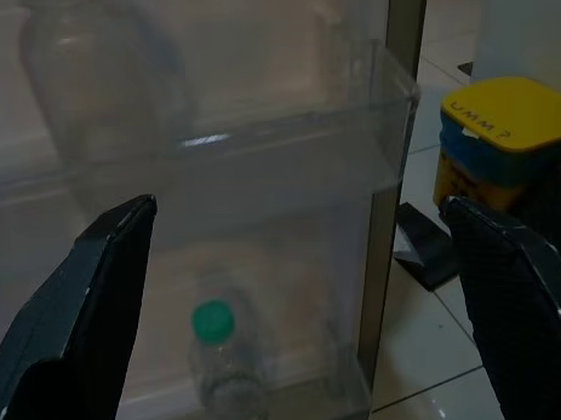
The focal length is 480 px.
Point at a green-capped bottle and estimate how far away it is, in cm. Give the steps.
Position in the image: (216, 373)
Edges: (197, 380), (260, 363)
Apparent span = sqrt((260 - 197)^2 + (380 - 363)^2) = 65 px
Real span ≈ 5.9 cm
Distance from the camera = focal length * real span / apparent span = 480 * 5.9 / 65 = 43.6 cm
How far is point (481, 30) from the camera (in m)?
1.119
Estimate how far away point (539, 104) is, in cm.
95.6
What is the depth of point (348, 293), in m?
0.471
